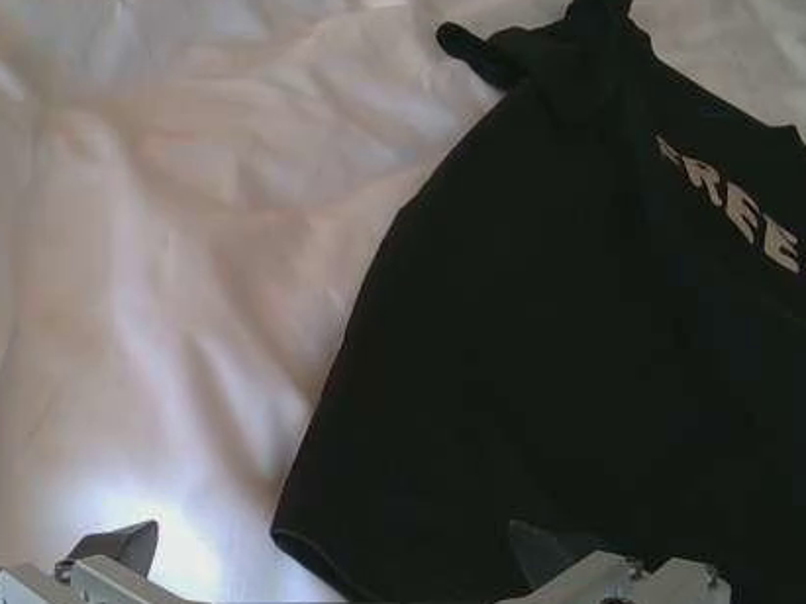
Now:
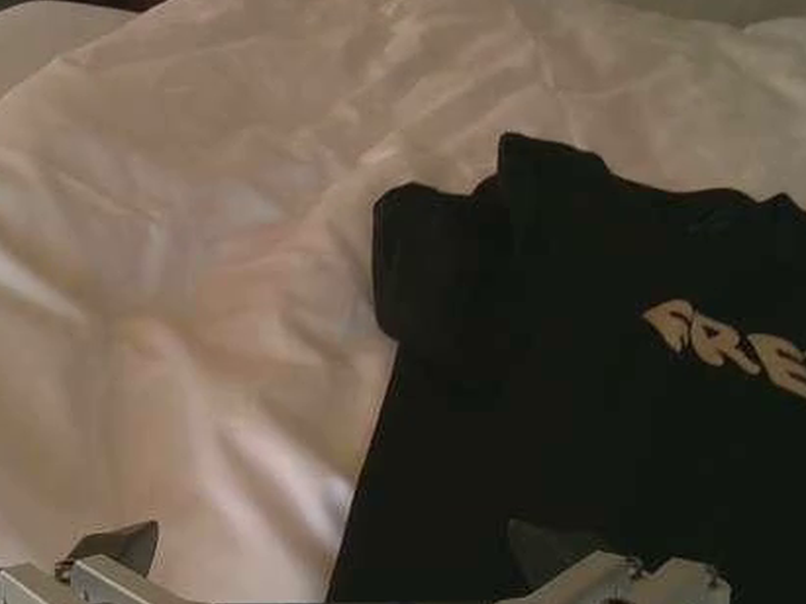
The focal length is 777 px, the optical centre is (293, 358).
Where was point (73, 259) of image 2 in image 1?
[19, 20]
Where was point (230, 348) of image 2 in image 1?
[178, 172]
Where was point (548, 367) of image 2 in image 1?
[501, 282]
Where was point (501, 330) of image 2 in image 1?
[465, 230]
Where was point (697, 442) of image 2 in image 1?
[619, 393]
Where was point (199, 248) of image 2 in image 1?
[166, 47]
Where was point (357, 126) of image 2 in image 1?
out of view
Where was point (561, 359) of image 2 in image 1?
[516, 277]
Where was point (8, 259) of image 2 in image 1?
out of view
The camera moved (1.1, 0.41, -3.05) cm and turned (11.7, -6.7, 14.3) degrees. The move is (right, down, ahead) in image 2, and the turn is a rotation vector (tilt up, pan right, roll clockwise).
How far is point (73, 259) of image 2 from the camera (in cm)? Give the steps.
Same point in image 1: (19, 20)
Lens distortion: small
Without the rotation = (19, 20) rotated by (-11.7, 6.7, -14.3) degrees = (80, 261)
Disparity in x = 80 − 73 = 7 px, too small to triangulate
Depth ≈ 40.2 cm
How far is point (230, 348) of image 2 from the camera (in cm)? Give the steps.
Same point in image 1: (178, 172)
Lens distortion: small
Without the rotation = (178, 172) rotated by (-11.7, 6.7, -14.3) degrees = (249, 356)
Disparity in x = 249 − 230 = 19 px
Pixels from centre = 249 − 293 = -44 px
Depth = (focal length × move right − pixels from centre × move ahead) ÷ disparity = (777 × 1.1 − (-44) × (-3.05)) ÷ 19 = (854.7 − 134.2) ÷ 19 = 720.5 ÷ 19 = 37.9 cm
